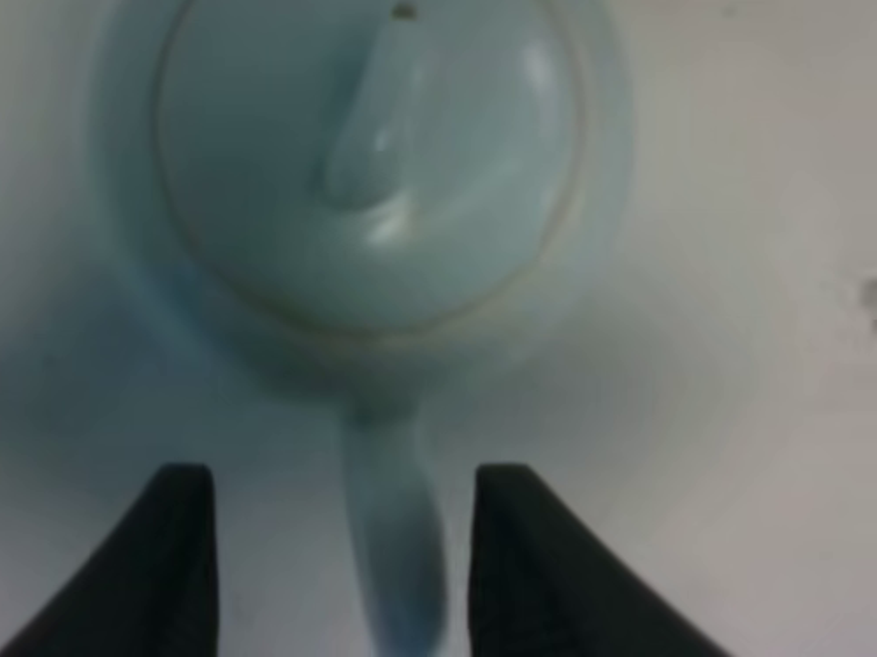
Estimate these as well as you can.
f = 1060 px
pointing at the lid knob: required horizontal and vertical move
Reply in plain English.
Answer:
Depth aside, aligning with the lid knob needs a move of 0.2 inches right and 0.8 inches up.
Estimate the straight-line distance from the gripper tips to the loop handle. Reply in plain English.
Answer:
The distance from the fingertips to the loop handle is 2.9 inches.
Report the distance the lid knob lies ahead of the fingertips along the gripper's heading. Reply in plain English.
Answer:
Along the tool axis, the lid knob sits beyond the tool tip by 3.2 inches.
